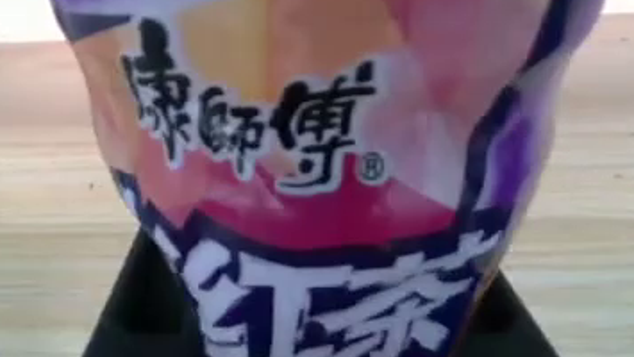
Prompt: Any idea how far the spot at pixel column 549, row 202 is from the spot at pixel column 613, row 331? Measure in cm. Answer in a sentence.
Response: Taking depth into account, the spot at pixel column 549, row 202 and the spot at pixel column 613, row 331 are 6.9 centimetres apart.

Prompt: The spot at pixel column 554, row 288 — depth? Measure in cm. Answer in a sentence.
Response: In this image, the depth of the spot at pixel column 554, row 288 is roughly 22.5 centimetres.

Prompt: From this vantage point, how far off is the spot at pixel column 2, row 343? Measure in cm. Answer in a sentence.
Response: The spot at pixel column 2, row 343 lies at roughly 20.4 centimetres from the camera.

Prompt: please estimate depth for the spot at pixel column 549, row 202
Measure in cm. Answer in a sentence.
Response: The spot at pixel column 549, row 202 appears at a camera distance of 26.5 centimetres.

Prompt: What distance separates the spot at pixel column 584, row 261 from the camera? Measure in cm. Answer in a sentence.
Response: Judging by eye, the spot at pixel column 584, row 261 is 23.8 centimetres from the camera.

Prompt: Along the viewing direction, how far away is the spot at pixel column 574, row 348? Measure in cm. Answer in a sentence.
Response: The depth of the spot at pixel column 574, row 348 is 20.2 centimetres.

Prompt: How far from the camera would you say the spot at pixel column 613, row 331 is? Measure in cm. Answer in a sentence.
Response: The spot at pixel column 613, row 331 appears at a camera distance of 21.1 centimetres.

